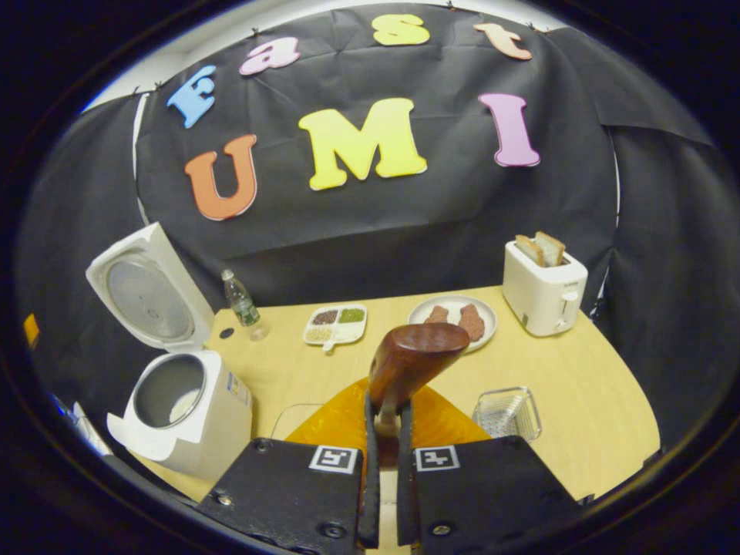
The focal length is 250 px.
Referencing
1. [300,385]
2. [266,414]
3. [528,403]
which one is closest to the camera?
[528,403]

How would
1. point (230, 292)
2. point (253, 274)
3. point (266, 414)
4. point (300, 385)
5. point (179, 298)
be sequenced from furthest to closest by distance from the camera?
point (253, 274) → point (230, 292) → point (300, 385) → point (266, 414) → point (179, 298)

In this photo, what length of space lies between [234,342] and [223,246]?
1.290ft

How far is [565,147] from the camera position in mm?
518

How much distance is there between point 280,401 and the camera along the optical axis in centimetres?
40.2

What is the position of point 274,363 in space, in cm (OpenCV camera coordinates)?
(-22.2, 22.2, 51.0)

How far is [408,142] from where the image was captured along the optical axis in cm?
61.5

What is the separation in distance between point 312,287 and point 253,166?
509mm

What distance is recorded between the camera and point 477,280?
75.9cm

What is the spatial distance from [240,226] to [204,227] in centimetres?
15.5

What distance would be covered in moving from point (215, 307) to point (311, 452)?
0.998 m

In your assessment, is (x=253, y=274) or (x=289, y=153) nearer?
(x=289, y=153)

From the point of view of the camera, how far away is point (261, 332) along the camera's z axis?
1.986 feet

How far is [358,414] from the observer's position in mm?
97

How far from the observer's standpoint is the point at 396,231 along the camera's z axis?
723 mm

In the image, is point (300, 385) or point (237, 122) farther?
point (237, 122)

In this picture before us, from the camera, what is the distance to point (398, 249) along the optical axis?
2.441 ft

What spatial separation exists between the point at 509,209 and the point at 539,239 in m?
0.236

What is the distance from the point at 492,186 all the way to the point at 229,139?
0.863 m

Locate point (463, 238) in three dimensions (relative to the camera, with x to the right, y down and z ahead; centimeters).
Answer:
(28.3, -13.5, 71.0)

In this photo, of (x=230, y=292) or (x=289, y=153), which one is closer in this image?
(x=230, y=292)

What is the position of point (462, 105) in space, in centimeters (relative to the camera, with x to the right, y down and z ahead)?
(26.8, -59.1, 53.8)

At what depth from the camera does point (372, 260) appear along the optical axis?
2.512ft
